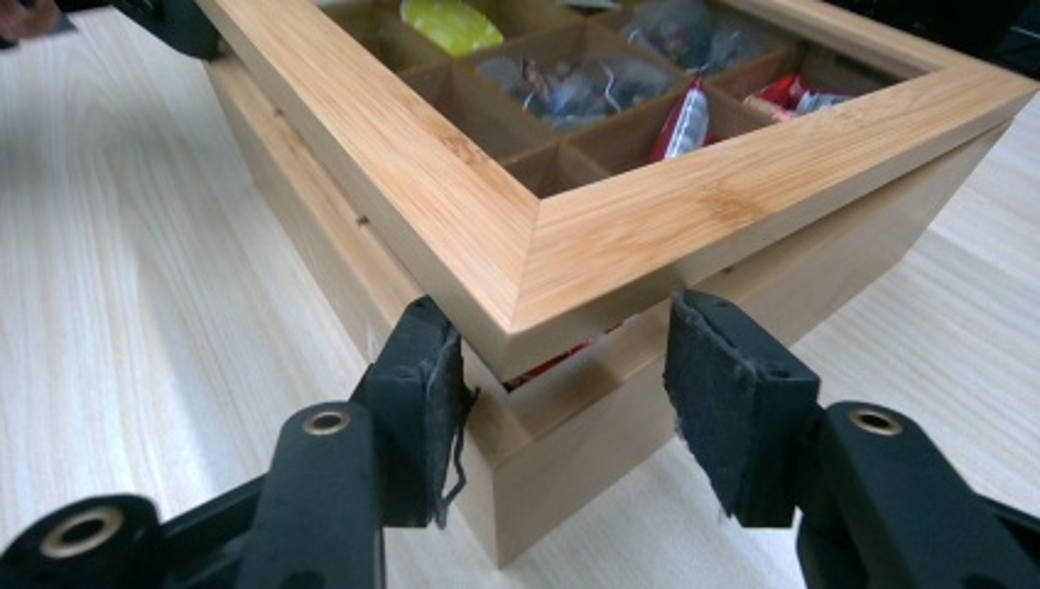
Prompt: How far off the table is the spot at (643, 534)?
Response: Its height is 0.0 centimetres.

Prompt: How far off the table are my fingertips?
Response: The tips are 8.5 centimetres up.

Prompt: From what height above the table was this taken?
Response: The camera is at 17.4 centimetres.

